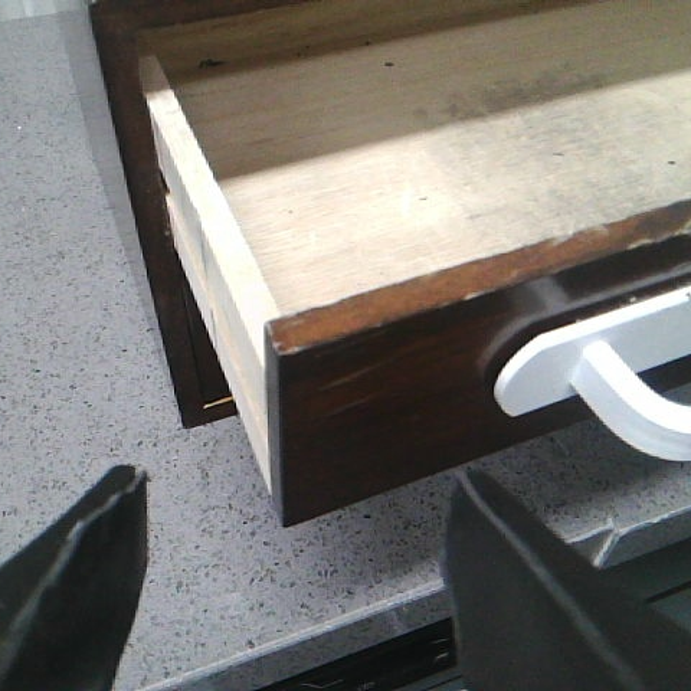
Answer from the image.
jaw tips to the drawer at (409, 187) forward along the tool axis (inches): 7.3
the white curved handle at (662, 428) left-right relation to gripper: right
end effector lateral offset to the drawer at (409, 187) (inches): right 1.8
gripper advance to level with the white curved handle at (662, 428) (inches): 1.6
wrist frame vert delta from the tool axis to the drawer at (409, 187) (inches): up 0.8
